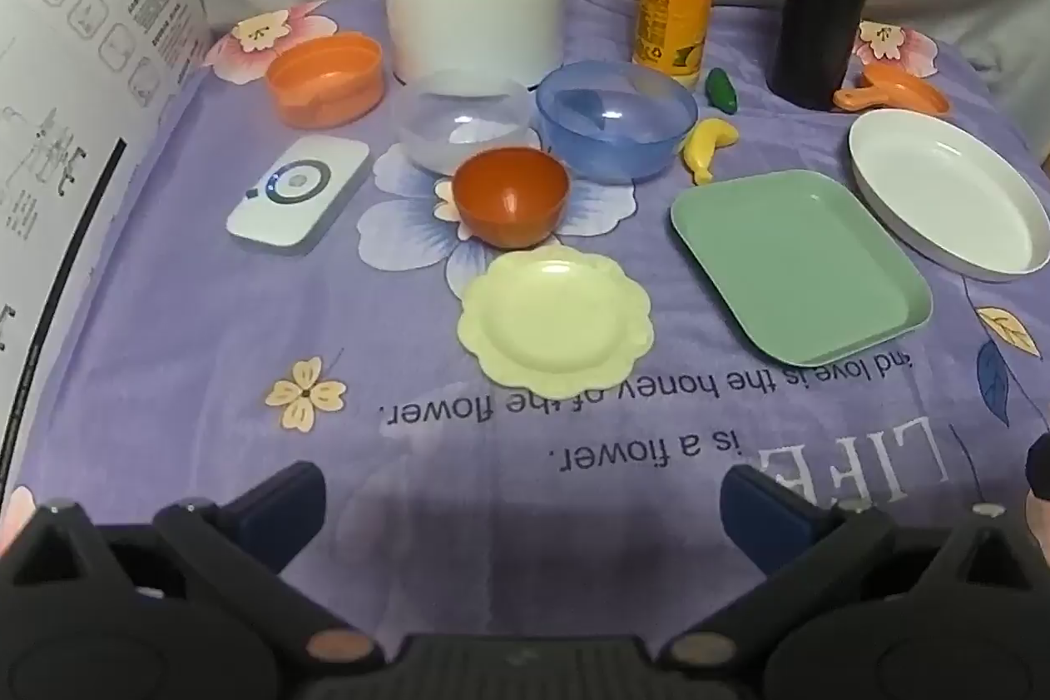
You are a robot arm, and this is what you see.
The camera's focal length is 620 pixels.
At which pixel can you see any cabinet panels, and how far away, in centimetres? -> not visible
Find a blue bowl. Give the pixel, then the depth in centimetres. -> [616, 119], 42.7 centimeters
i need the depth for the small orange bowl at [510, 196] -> roughly 35.0 centimeters
